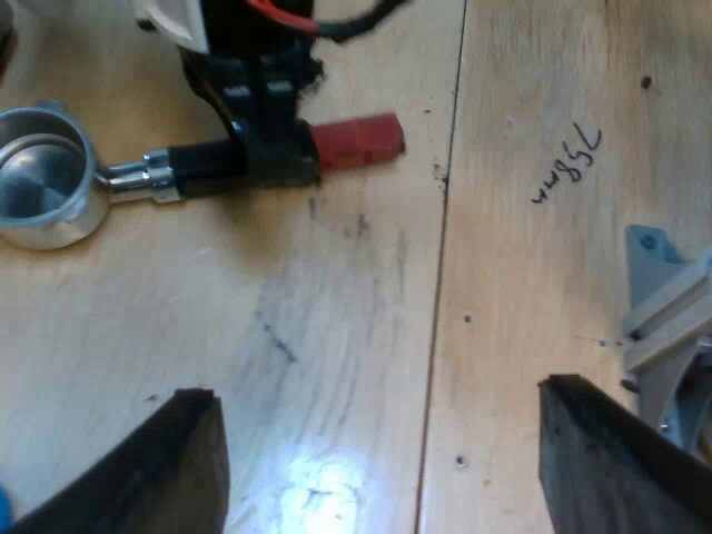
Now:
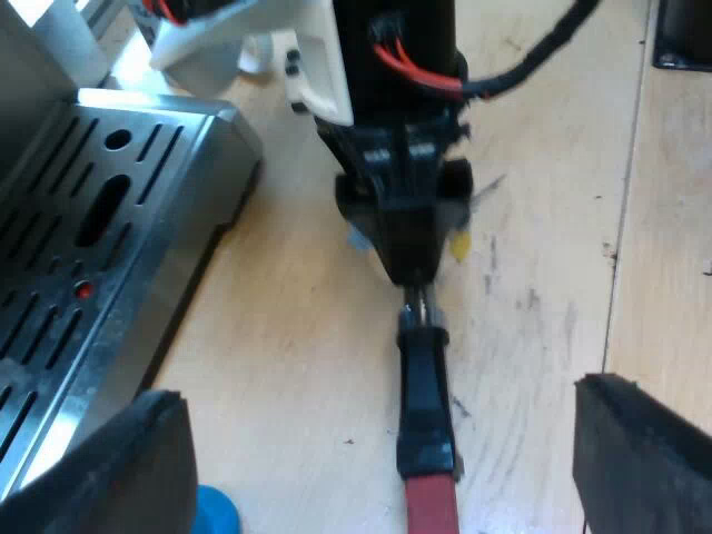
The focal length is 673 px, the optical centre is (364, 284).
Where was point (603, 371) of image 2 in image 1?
[436, 305]
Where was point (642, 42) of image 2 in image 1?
out of view
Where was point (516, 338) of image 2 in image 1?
[346, 271]
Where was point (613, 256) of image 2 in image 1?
[444, 179]
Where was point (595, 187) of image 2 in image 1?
[424, 100]
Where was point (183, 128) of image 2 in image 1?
out of view
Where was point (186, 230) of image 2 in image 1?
out of view
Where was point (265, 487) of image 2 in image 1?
[42, 465]
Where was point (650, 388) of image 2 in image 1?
[481, 323]
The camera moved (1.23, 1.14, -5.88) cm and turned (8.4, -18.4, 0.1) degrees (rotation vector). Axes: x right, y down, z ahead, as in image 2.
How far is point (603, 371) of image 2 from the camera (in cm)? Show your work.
Same point in image 1: (436, 305)
Lens distortion: small
With the camera's turn undone = (436, 305) rotated by (-8.4, 18.4, -0.1) degrees = (675, 412)
Disparity in x = 675 − 603 = 72 px
Pixels from centre = 675 − 364 = 311 px
Depth = (focal length × move right − pixels from centre × move ahead) / disparity = (673 × 1.23 − 311 × (-5.88)) / 72 = (827.79 − (-1828.68)) / 72 = 2656.47 / 72 = 36.9 cm
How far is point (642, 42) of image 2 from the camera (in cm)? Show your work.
Same point in image 1: out of view, so can't triangulate
Estimated depth ≈ 50.0 cm
